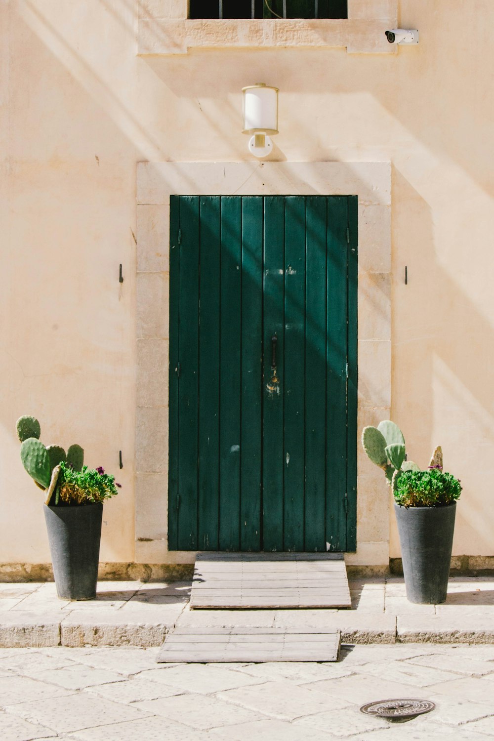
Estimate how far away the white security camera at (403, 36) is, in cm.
685.5
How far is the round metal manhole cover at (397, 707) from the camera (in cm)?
459.8
